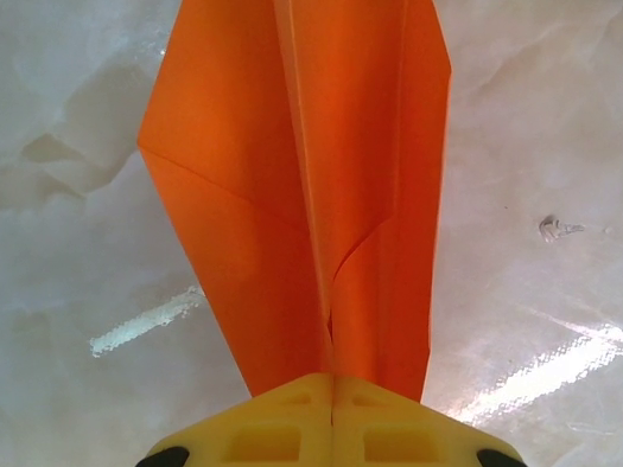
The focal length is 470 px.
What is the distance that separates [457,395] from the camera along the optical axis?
130mm

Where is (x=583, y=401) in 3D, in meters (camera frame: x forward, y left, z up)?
(0.130, -0.078, -0.048)

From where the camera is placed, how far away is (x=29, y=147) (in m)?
0.128

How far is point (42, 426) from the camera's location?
131 millimetres

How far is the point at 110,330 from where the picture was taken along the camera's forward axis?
0.130 m

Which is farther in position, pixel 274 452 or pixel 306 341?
pixel 306 341

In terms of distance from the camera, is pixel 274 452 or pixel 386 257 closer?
pixel 274 452

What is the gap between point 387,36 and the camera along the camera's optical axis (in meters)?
0.128

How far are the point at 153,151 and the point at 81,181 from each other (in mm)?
21

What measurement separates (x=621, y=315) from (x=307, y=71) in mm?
112

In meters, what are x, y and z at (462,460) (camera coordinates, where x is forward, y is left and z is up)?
(0.061, -0.020, -0.030)

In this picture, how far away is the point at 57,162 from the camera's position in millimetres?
128

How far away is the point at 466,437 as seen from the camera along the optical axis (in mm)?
66

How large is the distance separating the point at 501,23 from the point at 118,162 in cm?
11.2

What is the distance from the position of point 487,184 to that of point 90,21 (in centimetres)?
11.7

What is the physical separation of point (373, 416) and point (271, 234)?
0.066 meters

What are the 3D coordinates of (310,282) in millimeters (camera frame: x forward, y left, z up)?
(130, 0, -14)

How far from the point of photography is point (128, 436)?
0.430ft

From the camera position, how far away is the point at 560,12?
0.126 m

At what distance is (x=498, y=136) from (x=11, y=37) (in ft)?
0.444
